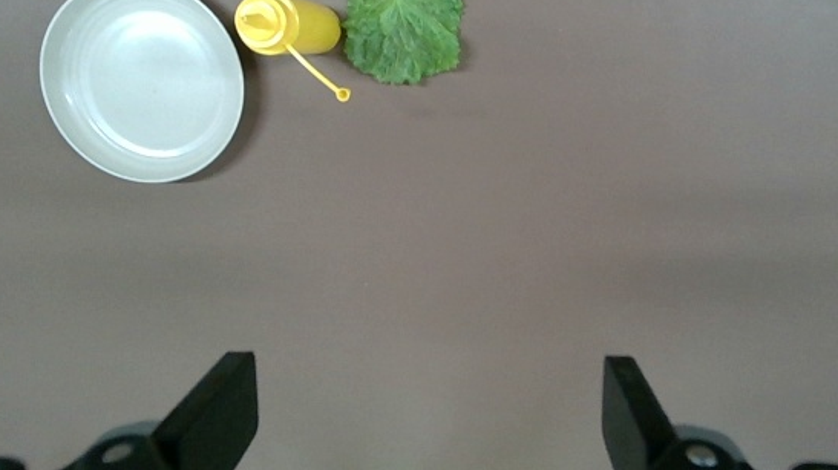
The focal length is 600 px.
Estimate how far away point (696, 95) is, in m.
0.579
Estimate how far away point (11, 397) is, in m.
0.662
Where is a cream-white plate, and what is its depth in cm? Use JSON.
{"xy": [141, 71], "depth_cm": 58.3}
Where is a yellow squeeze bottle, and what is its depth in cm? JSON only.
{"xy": [278, 22], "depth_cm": 42.9}
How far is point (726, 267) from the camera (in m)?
0.611
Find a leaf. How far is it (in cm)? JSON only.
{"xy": [406, 5], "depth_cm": 55.1}
